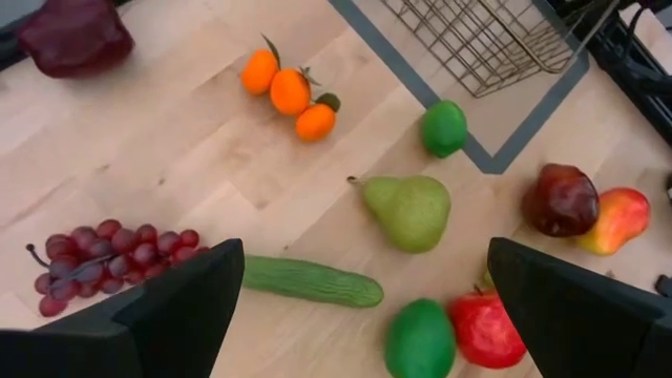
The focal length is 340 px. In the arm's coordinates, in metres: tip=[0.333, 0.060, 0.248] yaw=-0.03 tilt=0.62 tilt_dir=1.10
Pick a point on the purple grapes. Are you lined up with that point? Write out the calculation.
Purple grapes: pixel (106, 257)
Spot straight below the gripper: (280, 259)
Gap right in the image: about -0.141 m
Gap up in the image: about 0.001 m
Image right, in the arm's axes = (cos(yaw), sin(yaw)) = (cos(-0.03), sin(-0.03)) = (1.000, -0.030)
Image up, in the arm's axes = (-sin(yaw), cos(yaw)) = (0.030, 1.000)
Move = gap right * image right + gap up * image up = -0.141 * (1.000, -0.030) + 0.001 * (0.030, 1.000) = (-0.141, 0.005) m
Target = tip + move = (0.333, 0.060) + (-0.141, 0.005) = (0.192, 0.065) m
Distance to move = sqrt((-0.141)^2 + 0.005^2) = 0.141 m
Lined up (within 0.02 m)? 0.141 >= 0.02, so no
